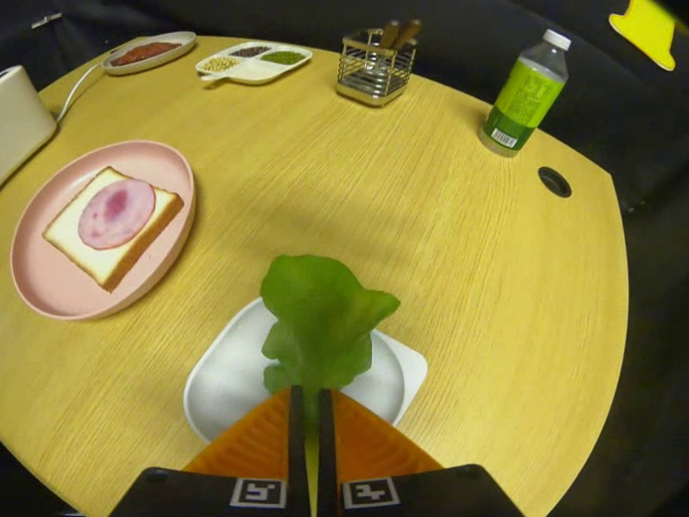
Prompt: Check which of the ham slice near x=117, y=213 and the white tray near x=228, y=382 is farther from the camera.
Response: The ham slice.

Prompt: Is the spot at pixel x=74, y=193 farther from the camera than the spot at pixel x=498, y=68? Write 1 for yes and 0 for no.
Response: 0

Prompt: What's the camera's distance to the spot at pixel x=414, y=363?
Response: Approximately 0.224 meters.

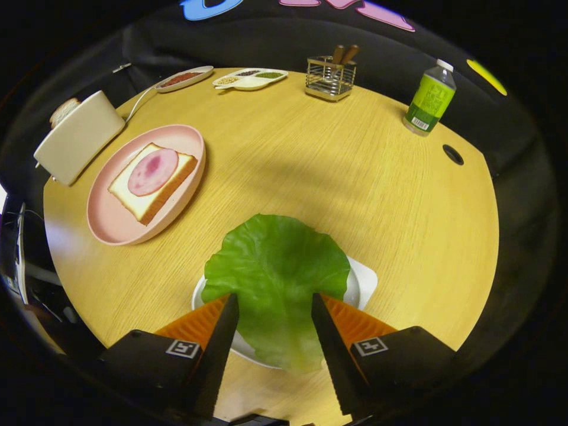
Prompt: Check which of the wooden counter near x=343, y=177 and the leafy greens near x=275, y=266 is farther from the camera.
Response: The wooden counter.

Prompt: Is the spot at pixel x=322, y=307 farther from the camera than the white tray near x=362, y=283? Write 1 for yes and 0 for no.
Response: 0

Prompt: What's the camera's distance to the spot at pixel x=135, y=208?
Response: Approximately 0.177 meters.

